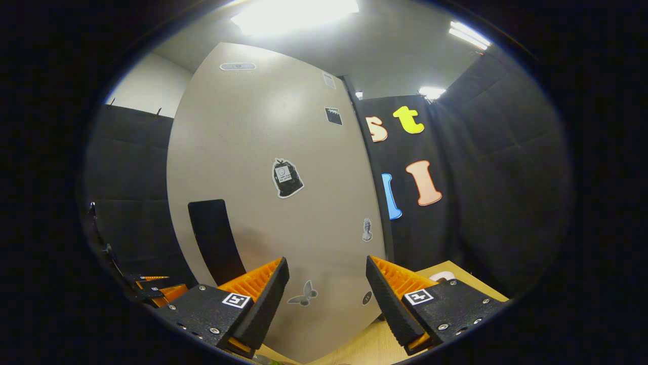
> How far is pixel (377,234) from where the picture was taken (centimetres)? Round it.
Approx. 32 cm.
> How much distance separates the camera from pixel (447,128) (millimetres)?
Approx. 784 mm.
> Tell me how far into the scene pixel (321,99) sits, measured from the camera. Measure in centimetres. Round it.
Approx. 28 cm.
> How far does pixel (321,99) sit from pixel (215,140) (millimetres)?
Approx. 225 mm.
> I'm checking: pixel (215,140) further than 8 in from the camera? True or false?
False.
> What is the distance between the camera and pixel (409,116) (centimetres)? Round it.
Approx. 94 cm.
